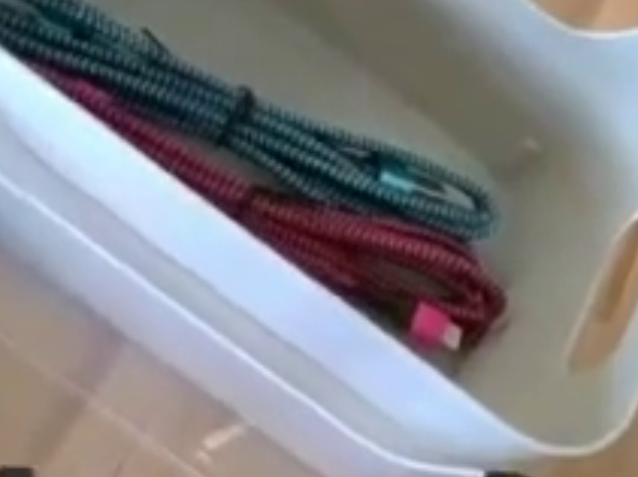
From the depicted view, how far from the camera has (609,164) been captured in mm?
298

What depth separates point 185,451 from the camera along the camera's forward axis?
251 mm

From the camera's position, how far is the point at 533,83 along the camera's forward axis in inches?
11.99

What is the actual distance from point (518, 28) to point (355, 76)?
5.4 cm

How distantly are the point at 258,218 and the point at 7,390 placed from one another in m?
0.083

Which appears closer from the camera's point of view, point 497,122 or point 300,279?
point 300,279

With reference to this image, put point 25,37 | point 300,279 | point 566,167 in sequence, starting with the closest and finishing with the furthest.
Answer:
point 300,279, point 25,37, point 566,167

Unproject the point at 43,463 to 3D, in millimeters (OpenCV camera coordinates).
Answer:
(-68, 56, 232)

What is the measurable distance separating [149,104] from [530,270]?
123mm

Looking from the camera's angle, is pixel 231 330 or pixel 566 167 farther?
pixel 566 167

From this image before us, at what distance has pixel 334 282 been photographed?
28.2 cm

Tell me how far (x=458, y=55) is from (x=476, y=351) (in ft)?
0.291

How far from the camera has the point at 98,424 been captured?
243 millimetres

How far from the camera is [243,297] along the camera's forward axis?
0.198 meters

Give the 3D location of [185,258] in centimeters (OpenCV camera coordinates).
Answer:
(-2.7, 0.4, 19.7)

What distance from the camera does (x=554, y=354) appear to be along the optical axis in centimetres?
25.7

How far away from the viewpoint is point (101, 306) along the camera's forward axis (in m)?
0.248

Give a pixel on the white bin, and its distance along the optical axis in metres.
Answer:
[533,89], 0.306 metres
